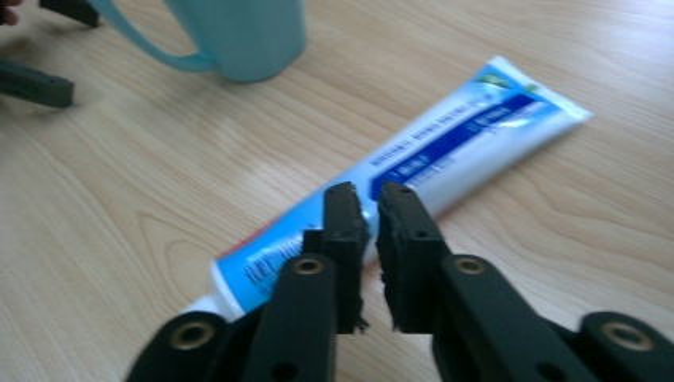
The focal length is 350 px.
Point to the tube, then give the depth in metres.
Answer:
(444, 150), 0.153 metres

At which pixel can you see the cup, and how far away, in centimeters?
(245,37), 19.8 centimeters

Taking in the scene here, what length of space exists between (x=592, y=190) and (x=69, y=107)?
0.33 m

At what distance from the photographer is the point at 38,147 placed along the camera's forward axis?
23.2 cm

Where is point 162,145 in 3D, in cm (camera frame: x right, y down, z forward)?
(-10.9, -2.8, 21.5)

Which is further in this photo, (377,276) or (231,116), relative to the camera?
(231,116)

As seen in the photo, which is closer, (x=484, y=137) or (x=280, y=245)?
(x=280, y=245)

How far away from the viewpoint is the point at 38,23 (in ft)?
1.03

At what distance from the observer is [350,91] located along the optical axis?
21.4 cm

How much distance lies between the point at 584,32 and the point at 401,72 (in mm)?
113

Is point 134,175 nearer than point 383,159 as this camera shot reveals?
No

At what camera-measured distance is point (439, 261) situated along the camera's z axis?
0.241 ft

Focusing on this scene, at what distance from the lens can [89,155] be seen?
0.726ft

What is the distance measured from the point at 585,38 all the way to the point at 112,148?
302 mm

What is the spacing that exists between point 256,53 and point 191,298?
0.472 ft

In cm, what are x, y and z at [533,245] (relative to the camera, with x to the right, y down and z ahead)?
(8.7, 2.5, 15.2)

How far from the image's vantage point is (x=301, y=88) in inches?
8.73

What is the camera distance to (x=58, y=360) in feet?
0.52

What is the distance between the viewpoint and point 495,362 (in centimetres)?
4.9
